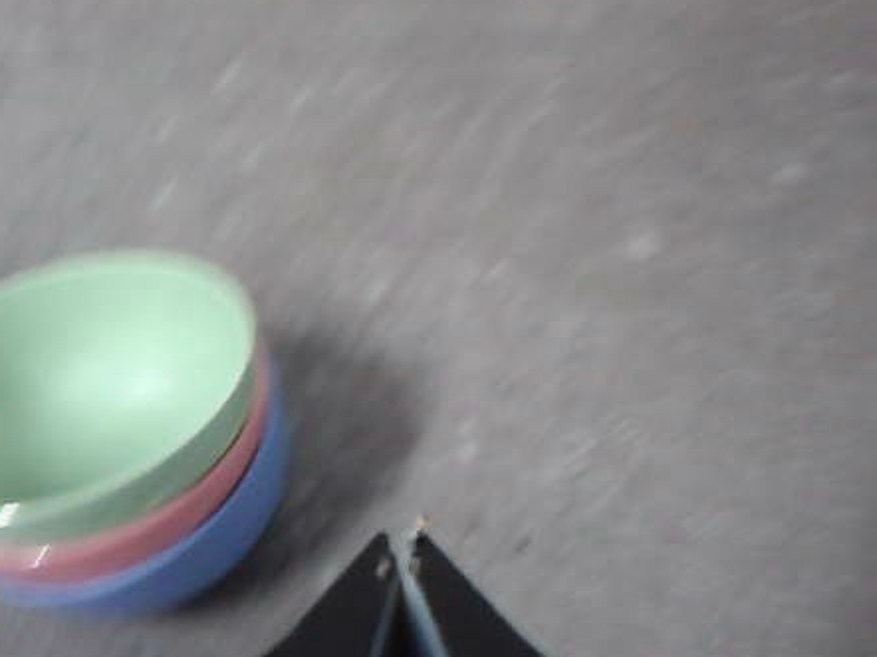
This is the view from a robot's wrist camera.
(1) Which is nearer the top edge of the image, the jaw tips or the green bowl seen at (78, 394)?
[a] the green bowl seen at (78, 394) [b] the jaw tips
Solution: a
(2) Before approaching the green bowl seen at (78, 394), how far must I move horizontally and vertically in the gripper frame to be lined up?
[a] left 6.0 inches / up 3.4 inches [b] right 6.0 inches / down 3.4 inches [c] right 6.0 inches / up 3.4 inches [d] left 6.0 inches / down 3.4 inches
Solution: d
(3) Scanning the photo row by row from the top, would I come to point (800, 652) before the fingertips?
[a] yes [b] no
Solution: b
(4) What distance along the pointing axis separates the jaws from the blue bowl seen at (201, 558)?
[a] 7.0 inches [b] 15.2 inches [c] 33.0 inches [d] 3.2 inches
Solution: a
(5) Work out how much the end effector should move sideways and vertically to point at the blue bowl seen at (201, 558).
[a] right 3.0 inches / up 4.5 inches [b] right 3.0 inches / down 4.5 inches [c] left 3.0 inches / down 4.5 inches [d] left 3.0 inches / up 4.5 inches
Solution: c
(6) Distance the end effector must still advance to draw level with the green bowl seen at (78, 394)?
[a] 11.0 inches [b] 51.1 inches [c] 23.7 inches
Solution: a
